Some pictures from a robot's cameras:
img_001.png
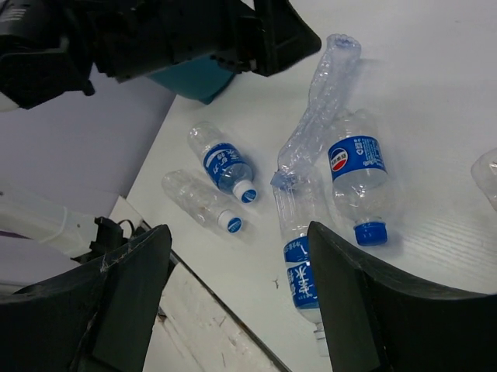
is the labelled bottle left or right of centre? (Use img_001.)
right
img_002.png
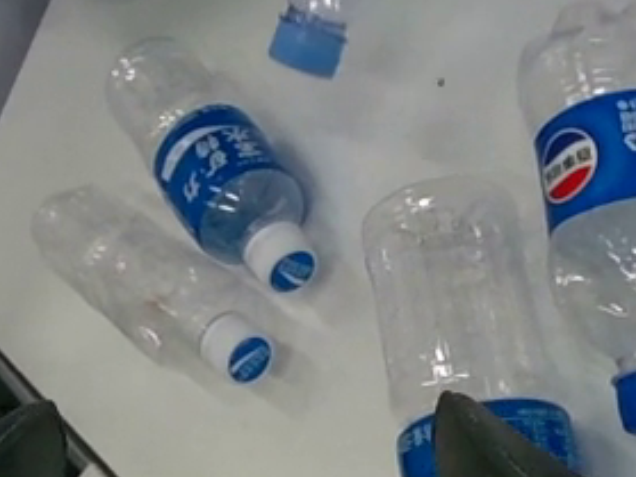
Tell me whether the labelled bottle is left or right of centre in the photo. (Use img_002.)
left
